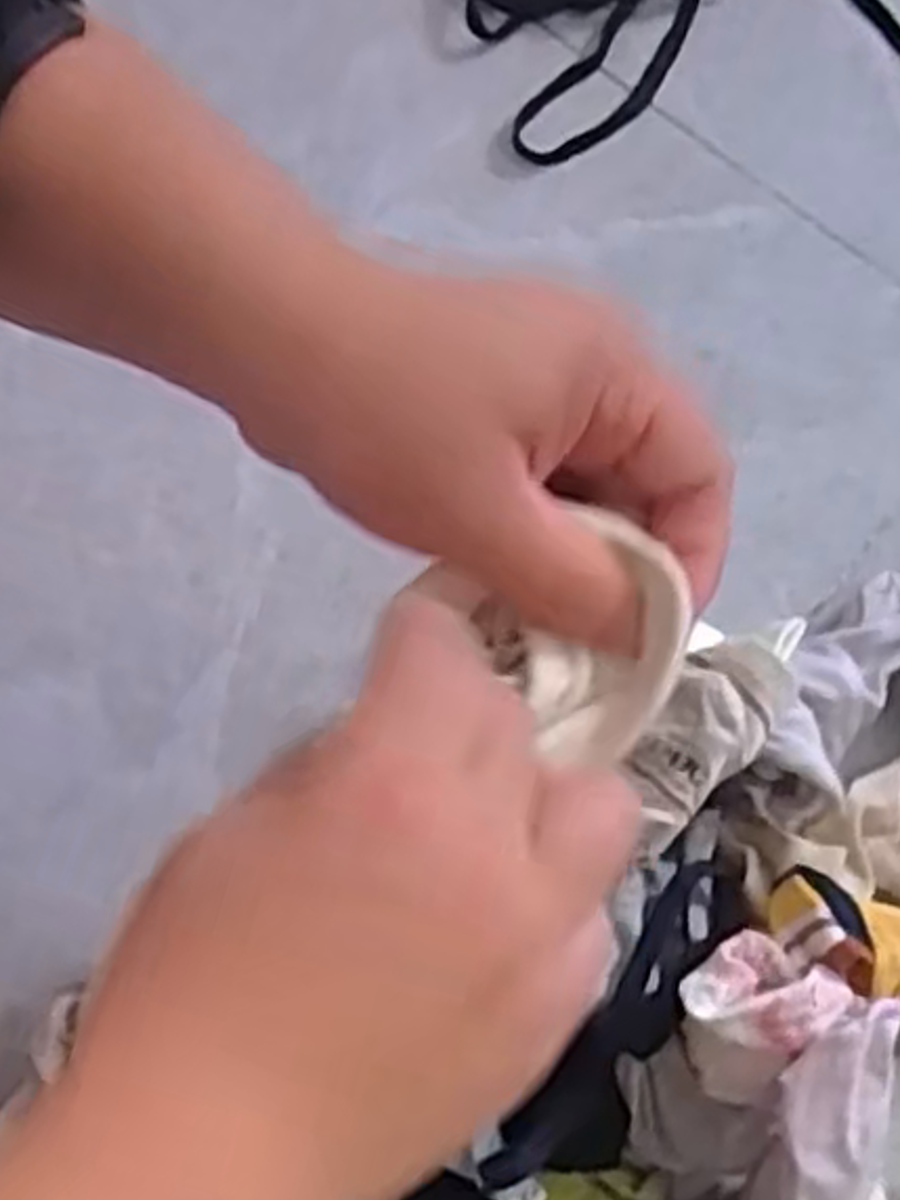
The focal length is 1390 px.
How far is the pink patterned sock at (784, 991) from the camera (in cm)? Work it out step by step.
Opposite edges: (681, 998), (865, 999)
True size ~ 7.3 cm
Size in the image = sqrt((865 - 681)**2 + (999 - 998)**2) = 184 px
Depth = focal length * true size / size in the image = 1390 * 7.3 / 184 = 55.1 cm
